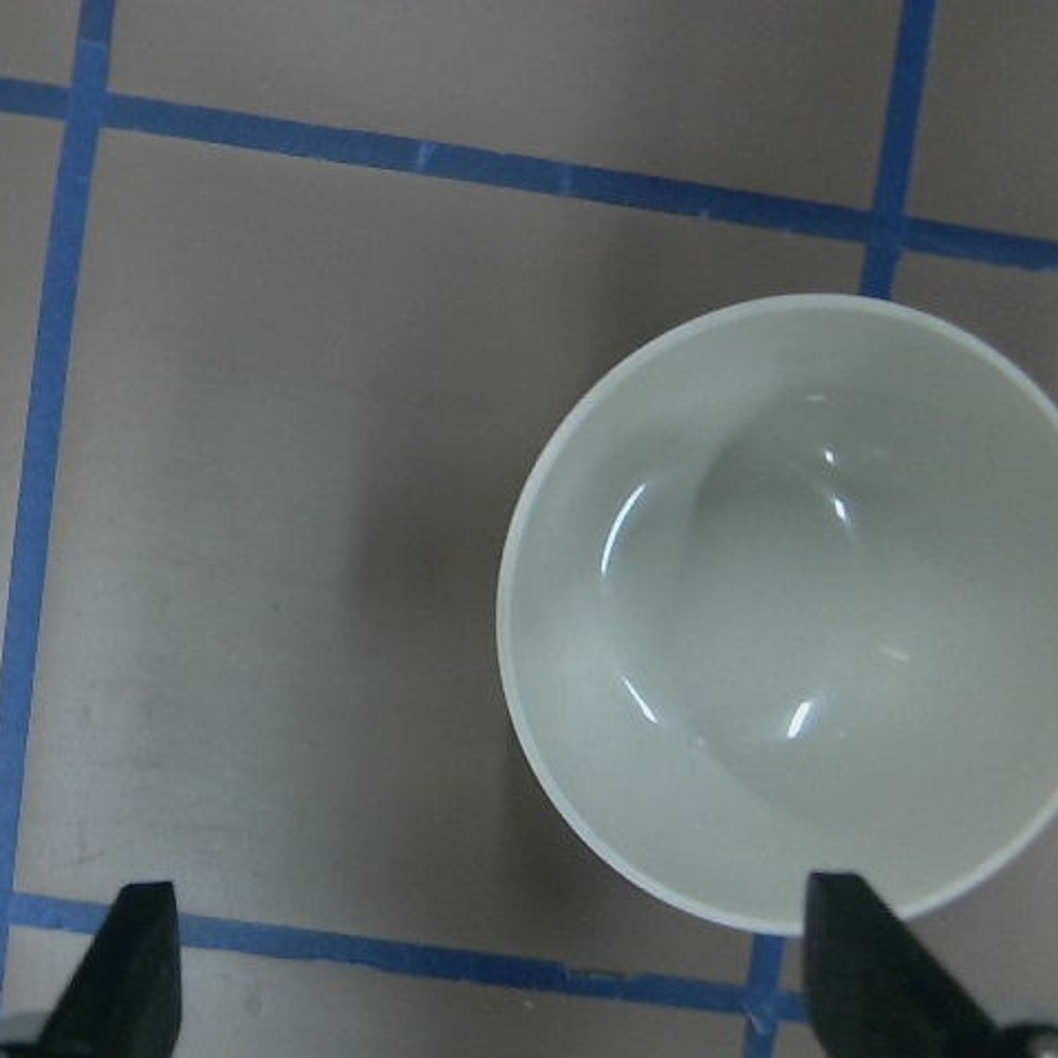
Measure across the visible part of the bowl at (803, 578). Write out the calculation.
Physical span ~ 14.8 cm
Edge pixels: (800, 296), (800, 900)
Span in pixels = 900 - 296 = 604 px
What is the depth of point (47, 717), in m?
0.31
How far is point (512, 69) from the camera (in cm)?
29.4
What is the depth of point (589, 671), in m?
0.30
